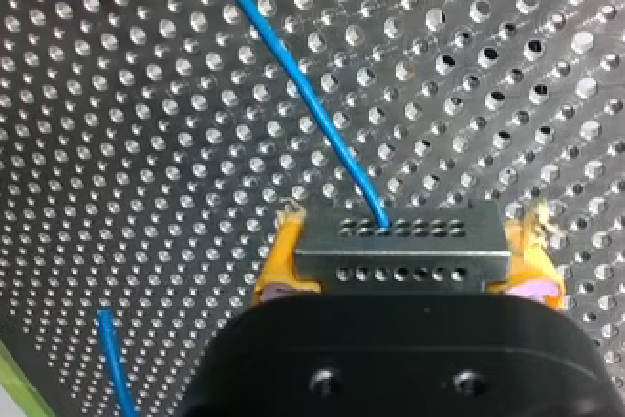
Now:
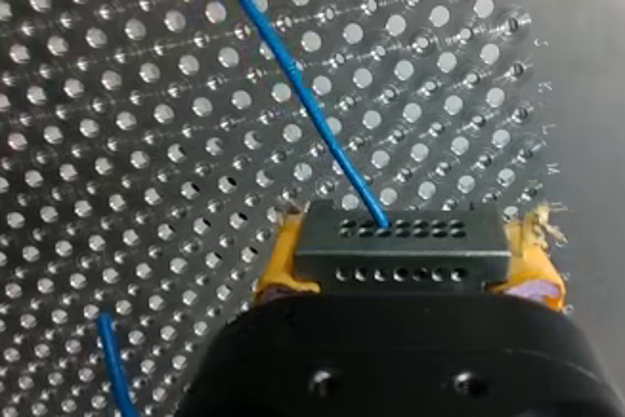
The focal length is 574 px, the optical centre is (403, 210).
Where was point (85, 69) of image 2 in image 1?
out of view
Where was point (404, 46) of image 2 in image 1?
out of view
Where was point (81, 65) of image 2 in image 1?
out of view
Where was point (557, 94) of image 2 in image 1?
out of view
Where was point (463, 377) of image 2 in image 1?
on the gripper
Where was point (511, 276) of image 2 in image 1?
moved
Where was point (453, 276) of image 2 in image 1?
moved
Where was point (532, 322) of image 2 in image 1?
on the gripper
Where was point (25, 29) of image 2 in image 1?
out of view
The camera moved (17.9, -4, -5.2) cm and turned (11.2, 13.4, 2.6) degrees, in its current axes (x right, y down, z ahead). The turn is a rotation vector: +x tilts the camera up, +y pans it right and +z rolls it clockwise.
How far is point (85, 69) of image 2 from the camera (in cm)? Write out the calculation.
Same point in image 1: out of view, so can't triangulate
Estimated depth ≈ 28.1 cm
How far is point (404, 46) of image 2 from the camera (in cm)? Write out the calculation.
Same point in image 1: out of view, so can't triangulate
Estimated depth ≈ 29.2 cm
